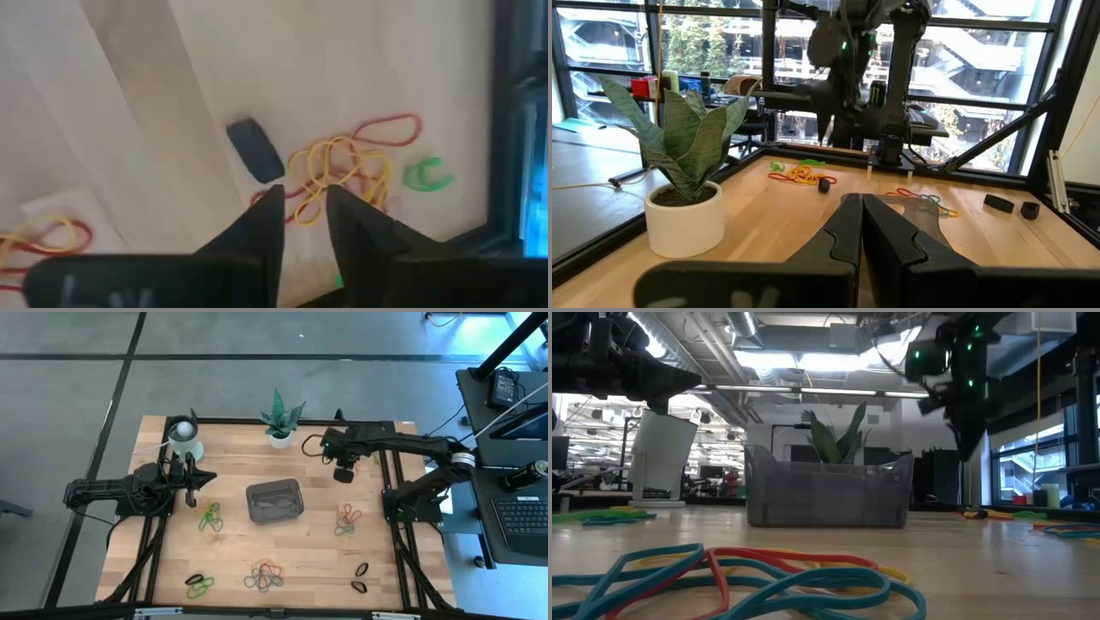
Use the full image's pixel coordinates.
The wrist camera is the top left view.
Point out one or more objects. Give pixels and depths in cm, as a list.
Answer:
- small dark block (255, 149): 20.7 cm

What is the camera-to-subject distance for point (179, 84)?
0.602 feet

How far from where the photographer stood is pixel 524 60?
0.766 feet

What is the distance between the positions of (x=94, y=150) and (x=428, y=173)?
27.7cm

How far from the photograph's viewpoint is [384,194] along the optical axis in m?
0.26

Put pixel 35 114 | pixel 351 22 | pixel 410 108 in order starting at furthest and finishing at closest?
pixel 410 108
pixel 351 22
pixel 35 114

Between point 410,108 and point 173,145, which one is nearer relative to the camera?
point 173,145

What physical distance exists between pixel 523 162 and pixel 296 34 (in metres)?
0.25

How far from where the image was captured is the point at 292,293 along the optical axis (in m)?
0.27

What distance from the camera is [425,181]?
26.3 cm

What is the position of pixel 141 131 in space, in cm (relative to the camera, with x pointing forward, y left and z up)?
(18.7, 8.9, 1.4)

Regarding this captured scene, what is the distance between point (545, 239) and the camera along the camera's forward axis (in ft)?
0.97

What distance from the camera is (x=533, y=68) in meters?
0.23

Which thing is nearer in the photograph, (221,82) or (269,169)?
(221,82)

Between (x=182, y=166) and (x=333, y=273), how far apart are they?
0.18 meters

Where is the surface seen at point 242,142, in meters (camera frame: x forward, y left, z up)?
(0.204, 0.023, 0.008)

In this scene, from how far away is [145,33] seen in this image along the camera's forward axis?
0.17 meters

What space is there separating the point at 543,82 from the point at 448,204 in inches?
5.16
